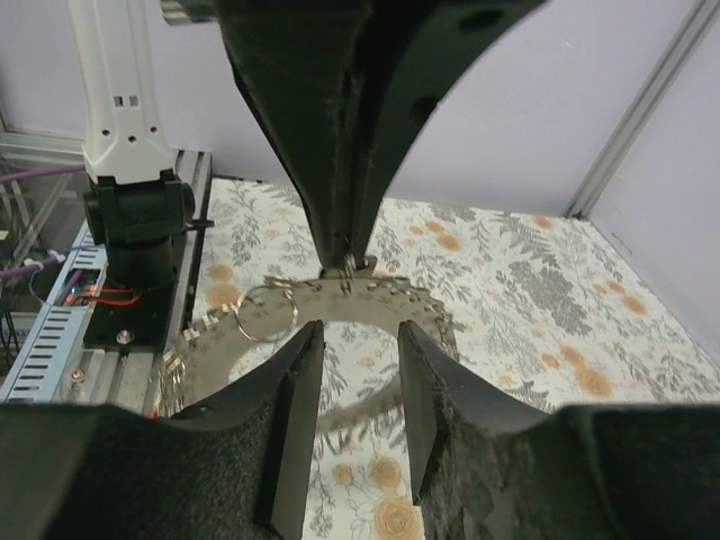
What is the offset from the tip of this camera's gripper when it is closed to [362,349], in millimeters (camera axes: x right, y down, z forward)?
(-1, 63, 336)

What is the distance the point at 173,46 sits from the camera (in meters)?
0.603

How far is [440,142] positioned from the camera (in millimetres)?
766

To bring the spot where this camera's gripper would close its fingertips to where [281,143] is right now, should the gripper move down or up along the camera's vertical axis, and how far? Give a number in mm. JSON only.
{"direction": "up", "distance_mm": 50}

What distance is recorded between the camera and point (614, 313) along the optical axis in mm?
649

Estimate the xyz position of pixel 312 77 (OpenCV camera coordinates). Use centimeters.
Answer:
(-1.0, -3.8, 8.5)

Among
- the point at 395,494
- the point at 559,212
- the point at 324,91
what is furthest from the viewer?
the point at 559,212

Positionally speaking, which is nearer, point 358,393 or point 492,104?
point 358,393

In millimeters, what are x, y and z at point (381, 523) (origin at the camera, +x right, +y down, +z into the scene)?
(15, 201, 354)

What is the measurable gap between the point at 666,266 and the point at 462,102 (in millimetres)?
436

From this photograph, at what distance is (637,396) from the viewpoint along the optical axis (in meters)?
0.530

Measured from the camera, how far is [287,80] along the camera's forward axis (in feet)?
0.279

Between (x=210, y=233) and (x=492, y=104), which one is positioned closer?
(x=210, y=233)

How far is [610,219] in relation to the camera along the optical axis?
0.849 m

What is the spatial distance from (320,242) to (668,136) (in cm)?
81.9

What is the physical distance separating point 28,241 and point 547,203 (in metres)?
0.867

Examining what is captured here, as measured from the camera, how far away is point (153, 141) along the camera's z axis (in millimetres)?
364

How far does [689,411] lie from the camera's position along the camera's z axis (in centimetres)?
3.4

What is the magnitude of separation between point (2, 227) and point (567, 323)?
71.6 cm

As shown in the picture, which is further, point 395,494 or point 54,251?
point 54,251

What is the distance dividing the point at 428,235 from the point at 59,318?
0.485 meters

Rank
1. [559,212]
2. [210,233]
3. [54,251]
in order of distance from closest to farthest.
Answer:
[54,251]
[210,233]
[559,212]

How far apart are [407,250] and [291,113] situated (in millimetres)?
555

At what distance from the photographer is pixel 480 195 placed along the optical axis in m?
0.860

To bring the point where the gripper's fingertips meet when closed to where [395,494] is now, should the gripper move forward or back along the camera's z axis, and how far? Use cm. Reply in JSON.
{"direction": "forward", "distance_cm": 22.5}

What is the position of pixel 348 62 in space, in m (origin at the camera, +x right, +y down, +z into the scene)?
(-0.003, -0.041, 0.084)

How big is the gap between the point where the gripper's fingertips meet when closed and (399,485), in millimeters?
286
